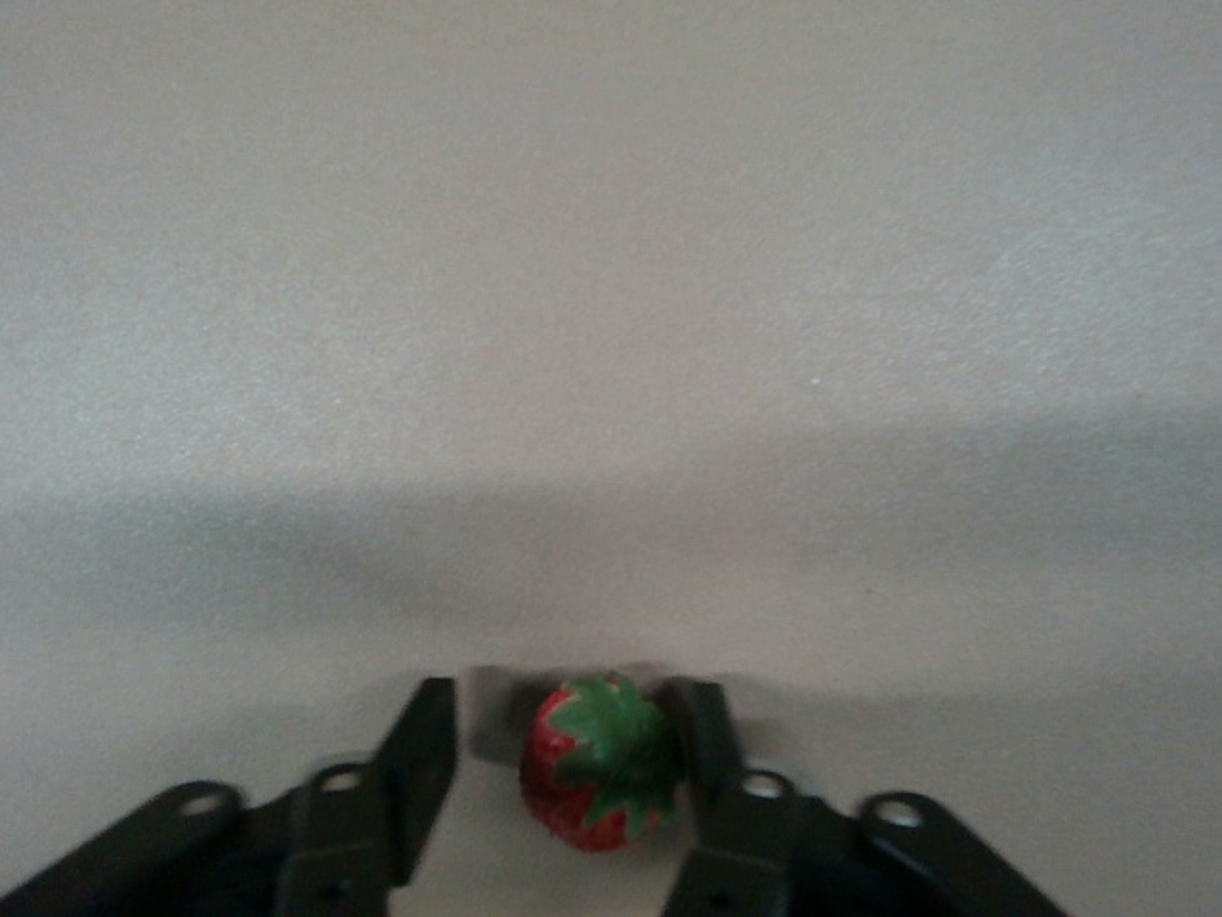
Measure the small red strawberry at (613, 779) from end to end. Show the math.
Physical size ~ 3.1 cm
Opposite edges: (540, 706), (658, 823)
Size in the image = sqrt((658 - 540)**2 + (823 - 706)**2) = 166 px
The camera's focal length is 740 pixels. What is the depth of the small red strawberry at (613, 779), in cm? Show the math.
Distance from the camera = focal length * physical size / size in the image = 740 * 3.1 / 166 = 13.8 cm
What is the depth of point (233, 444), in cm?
16.2
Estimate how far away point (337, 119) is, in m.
0.158
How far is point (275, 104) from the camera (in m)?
0.158
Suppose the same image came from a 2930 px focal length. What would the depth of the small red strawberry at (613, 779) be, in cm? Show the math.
Distance from the camera = focal length * physical size / size in the image = 2930 * 3.1 / 166 = 54.7 cm
